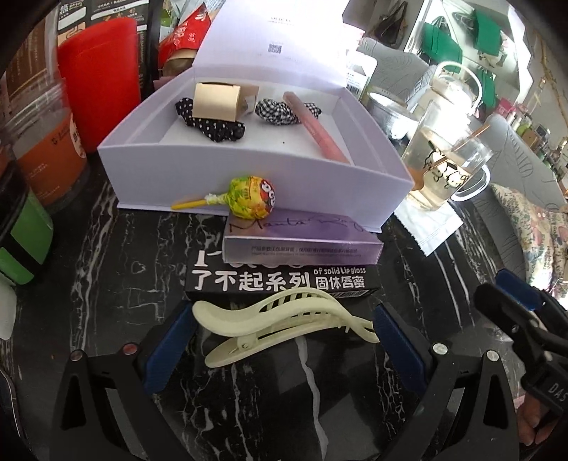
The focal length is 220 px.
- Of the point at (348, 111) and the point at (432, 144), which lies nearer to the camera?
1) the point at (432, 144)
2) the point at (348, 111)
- 1) the point at (432, 144)
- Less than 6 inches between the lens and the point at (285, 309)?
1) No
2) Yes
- 2) Yes
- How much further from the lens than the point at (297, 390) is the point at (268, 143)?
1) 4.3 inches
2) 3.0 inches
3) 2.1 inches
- 1) 4.3 inches
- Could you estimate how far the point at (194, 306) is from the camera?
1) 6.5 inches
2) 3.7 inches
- 2) 3.7 inches
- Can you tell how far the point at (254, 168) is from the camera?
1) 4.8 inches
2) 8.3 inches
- 1) 4.8 inches
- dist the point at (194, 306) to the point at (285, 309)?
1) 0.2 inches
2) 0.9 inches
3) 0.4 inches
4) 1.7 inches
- 4) 1.7 inches
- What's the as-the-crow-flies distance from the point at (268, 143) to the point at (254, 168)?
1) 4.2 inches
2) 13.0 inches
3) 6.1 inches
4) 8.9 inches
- 1) 4.2 inches
